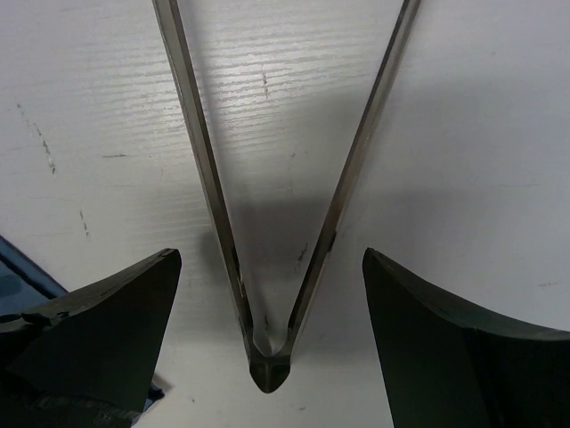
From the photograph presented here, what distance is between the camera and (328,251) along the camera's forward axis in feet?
0.542

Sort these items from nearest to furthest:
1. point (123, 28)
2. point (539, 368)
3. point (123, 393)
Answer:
point (539, 368), point (123, 393), point (123, 28)

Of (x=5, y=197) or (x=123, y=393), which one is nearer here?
(x=123, y=393)

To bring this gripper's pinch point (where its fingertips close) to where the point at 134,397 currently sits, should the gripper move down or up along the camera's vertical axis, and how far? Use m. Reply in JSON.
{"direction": "down", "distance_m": 0.039}

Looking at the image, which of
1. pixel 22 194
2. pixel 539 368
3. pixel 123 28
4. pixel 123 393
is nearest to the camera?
pixel 539 368

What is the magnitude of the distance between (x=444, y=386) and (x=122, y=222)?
148mm

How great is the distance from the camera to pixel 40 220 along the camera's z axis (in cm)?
16.7

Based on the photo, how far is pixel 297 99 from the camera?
0.477ft

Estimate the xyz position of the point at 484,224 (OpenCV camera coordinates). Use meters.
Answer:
(0.091, 0.002, 0.158)

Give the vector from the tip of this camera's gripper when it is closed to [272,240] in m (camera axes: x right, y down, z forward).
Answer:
(0.000, -0.007, 0.015)

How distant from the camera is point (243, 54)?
141mm

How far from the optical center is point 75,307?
0.085m

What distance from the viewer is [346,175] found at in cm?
15.4

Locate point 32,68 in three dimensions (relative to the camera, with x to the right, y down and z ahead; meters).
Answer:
(-0.108, -0.064, 0.147)

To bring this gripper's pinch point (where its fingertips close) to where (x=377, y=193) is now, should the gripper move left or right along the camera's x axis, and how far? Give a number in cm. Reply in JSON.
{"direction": "right", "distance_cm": 4.7}

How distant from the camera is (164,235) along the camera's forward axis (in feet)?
0.546

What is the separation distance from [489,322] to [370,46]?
111 millimetres

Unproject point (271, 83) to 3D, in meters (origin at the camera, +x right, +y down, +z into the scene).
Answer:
(-0.006, -0.056, 0.144)

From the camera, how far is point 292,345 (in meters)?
0.180

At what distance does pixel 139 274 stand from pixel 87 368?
3.5cm

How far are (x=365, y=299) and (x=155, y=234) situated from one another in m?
0.107

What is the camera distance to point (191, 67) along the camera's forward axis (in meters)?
0.144

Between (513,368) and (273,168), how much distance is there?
11.8 centimetres

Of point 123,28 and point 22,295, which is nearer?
point 123,28

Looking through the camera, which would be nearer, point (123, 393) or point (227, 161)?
point (123, 393)

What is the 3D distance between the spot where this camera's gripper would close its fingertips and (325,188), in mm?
39

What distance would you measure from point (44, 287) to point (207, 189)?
3.96 inches
